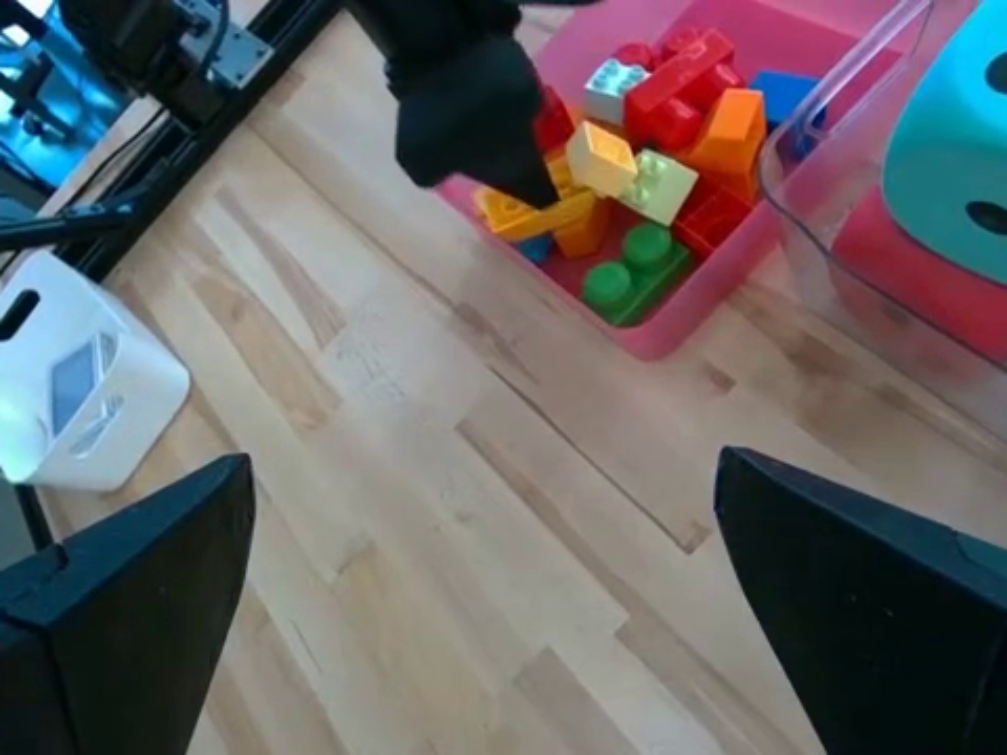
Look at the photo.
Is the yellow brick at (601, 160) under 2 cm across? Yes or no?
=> No
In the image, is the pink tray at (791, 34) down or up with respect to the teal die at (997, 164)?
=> Up
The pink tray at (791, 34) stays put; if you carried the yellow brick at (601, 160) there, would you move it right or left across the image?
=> Right
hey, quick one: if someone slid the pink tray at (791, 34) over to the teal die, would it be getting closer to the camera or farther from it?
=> Closer
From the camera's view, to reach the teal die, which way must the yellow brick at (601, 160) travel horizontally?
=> Right
